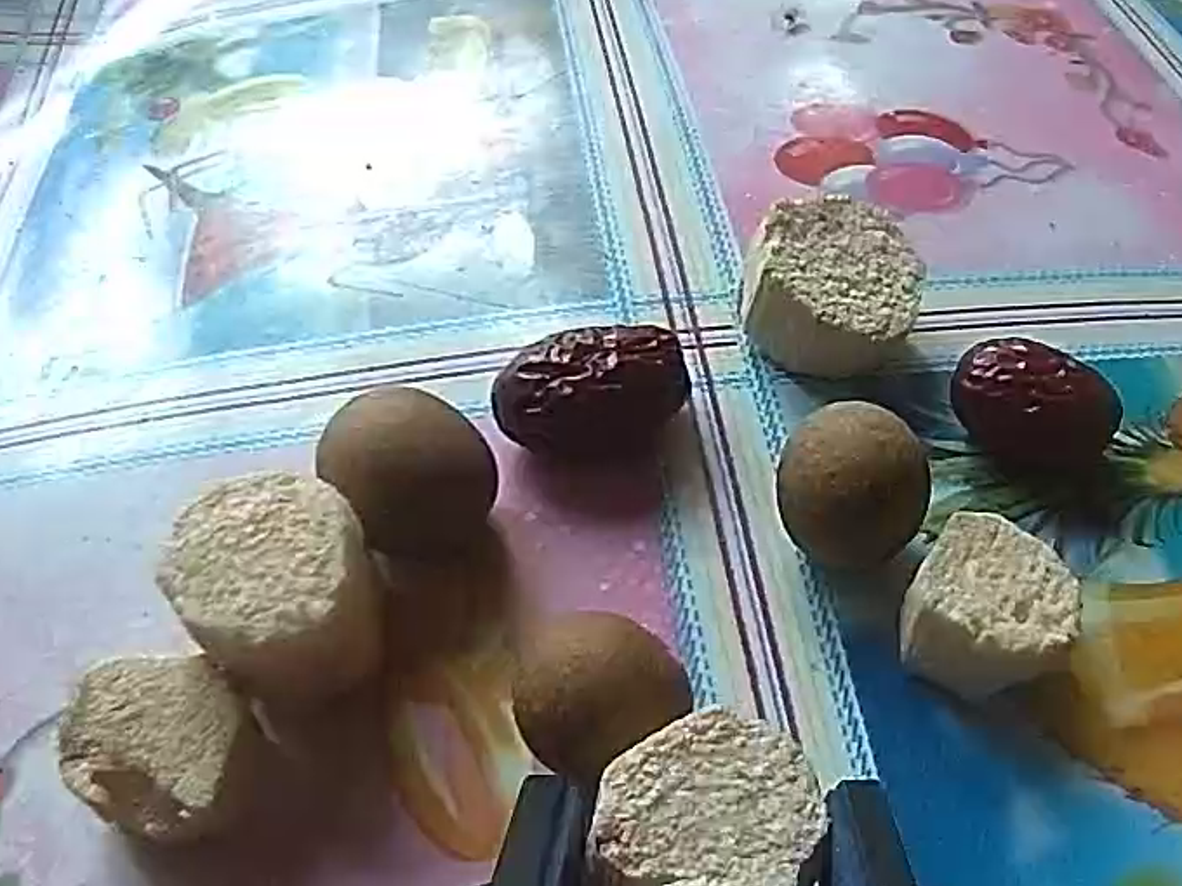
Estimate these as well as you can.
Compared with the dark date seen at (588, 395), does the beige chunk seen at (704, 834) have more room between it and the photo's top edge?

yes

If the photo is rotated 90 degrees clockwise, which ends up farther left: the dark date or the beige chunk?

the beige chunk

